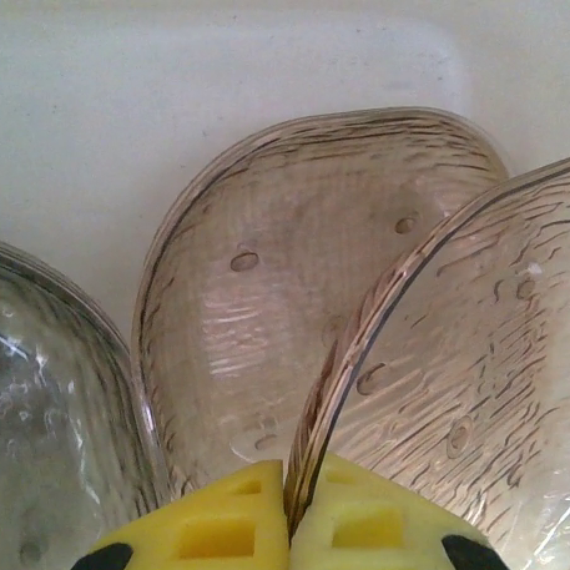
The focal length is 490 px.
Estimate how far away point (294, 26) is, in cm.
15.1
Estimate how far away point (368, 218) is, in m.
0.172
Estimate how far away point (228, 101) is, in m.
0.148
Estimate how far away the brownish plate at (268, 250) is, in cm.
16.5
